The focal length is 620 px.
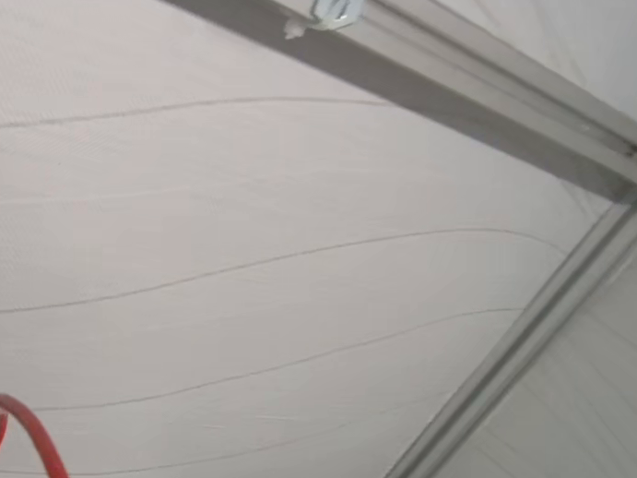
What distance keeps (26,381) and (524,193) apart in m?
0.430

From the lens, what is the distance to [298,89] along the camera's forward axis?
395 millimetres

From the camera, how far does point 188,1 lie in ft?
1.053

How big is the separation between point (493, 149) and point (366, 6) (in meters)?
0.241

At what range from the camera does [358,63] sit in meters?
0.414

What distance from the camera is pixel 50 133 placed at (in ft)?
0.995

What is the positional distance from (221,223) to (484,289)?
0.328m

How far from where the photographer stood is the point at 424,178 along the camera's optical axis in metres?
0.515

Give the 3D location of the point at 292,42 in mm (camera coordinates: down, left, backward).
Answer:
(-99, 19, -375)

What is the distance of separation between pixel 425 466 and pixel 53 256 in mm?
571

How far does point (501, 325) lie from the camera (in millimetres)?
728

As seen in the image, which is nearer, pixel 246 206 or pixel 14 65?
pixel 14 65

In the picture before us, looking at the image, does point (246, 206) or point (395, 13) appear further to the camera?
point (246, 206)

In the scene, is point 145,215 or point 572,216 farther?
point 572,216

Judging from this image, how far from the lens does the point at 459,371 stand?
736mm

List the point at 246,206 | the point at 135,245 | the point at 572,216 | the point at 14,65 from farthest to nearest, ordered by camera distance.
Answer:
the point at 572,216 → the point at 246,206 → the point at 135,245 → the point at 14,65

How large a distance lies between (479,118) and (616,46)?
11.3 cm

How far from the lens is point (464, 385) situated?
2.503ft

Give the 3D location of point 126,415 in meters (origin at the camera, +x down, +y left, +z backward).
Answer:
(0.126, 0.144, -0.456)

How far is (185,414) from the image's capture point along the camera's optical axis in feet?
1.631

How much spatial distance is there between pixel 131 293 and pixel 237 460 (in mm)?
258

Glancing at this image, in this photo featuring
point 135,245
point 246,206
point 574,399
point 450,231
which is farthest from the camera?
point 574,399

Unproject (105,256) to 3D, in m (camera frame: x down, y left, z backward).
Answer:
(0.008, 0.127, -0.364)
